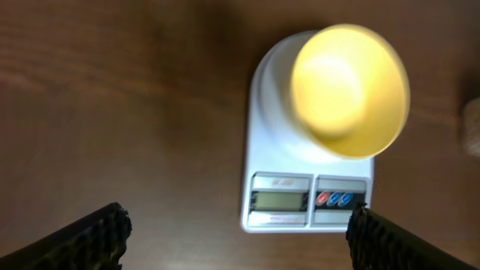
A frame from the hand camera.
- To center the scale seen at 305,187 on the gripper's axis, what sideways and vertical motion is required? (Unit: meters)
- right: 0.069 meters, then down: 0.095 meters
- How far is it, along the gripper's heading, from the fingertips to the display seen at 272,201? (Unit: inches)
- 5.1 inches
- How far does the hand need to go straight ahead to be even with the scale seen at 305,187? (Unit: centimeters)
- 14.1 centimeters
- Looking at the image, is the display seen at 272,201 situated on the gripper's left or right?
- right
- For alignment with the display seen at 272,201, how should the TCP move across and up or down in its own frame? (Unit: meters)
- right: 0.033 meters, then down: 0.103 meters
